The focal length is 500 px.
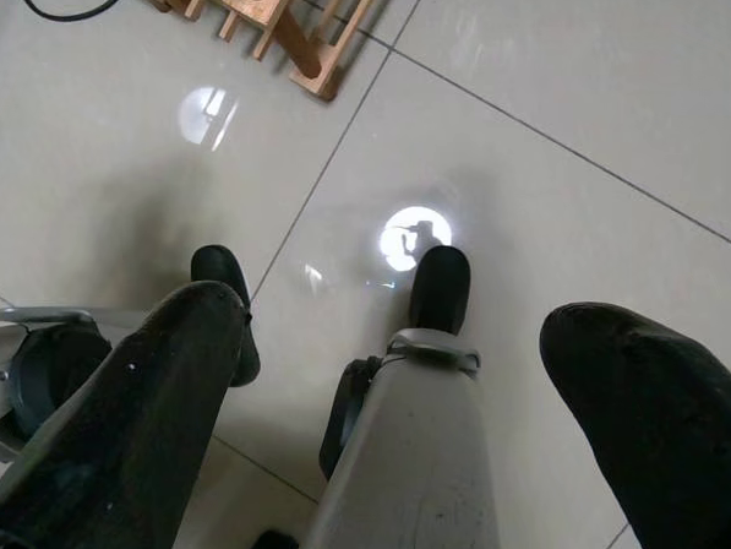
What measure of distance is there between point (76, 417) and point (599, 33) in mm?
691

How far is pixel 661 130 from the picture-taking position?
0.590 m

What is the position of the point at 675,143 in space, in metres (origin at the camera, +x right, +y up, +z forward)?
(0.372, 0.157, 0.589)

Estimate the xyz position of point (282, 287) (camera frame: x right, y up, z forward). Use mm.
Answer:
(-117, -18, 684)

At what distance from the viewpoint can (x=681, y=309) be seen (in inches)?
23.79

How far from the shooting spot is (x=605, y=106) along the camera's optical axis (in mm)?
598

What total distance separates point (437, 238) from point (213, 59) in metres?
0.379

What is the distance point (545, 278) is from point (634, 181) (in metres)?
0.161

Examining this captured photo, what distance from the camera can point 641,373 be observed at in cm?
7.3

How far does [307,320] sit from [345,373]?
0.399 m

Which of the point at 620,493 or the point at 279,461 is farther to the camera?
the point at 279,461

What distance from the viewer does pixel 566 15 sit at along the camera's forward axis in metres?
0.594

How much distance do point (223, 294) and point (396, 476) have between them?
10.2 centimetres

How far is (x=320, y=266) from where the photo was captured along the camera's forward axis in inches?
26.54

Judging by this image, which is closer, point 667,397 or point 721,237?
point 667,397

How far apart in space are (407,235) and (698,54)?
401 millimetres

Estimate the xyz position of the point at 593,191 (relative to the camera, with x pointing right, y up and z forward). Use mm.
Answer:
(283, 103, 610)

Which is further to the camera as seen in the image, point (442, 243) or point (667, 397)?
point (442, 243)

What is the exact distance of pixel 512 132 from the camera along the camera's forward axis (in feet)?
2.016

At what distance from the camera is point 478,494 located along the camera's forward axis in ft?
0.537

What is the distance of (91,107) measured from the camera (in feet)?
2.195
